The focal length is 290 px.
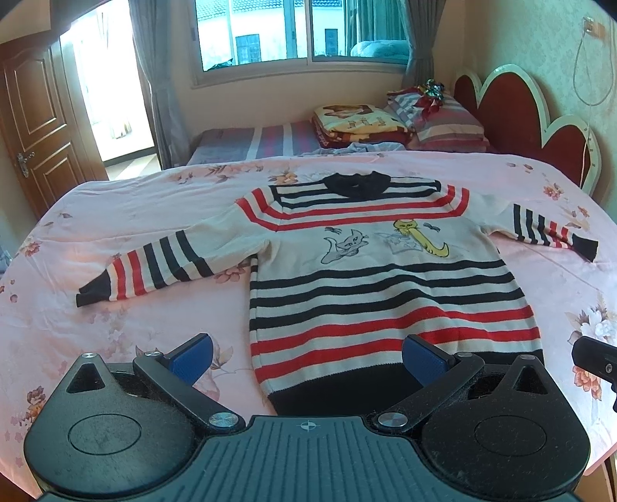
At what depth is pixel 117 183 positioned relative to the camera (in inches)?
28.70

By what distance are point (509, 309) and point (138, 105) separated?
3.862m

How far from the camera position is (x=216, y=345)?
0.359m

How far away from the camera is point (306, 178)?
0.666 m

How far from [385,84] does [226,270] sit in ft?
6.651

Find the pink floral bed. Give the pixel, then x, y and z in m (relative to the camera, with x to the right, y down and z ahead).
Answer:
[135,320], at (-0.268, 0.082, 0.382)

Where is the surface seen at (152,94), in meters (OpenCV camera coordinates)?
(-1.101, -1.220, 1.536)

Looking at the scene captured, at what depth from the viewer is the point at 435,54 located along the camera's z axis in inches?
61.75

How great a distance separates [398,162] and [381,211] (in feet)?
0.822

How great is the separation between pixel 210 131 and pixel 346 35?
148.3 cm

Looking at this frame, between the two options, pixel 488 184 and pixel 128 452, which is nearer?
pixel 128 452

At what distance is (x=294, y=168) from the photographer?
70.3 centimetres

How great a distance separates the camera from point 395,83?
177.2cm

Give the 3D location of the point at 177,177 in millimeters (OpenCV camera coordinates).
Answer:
(-369, -251, 718)

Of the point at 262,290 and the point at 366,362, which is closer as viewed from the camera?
the point at 366,362

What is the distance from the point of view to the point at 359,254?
0.461 m

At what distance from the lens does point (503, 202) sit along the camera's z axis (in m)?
0.568

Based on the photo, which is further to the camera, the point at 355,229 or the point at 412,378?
the point at 355,229

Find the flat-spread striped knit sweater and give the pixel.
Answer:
(386, 277)
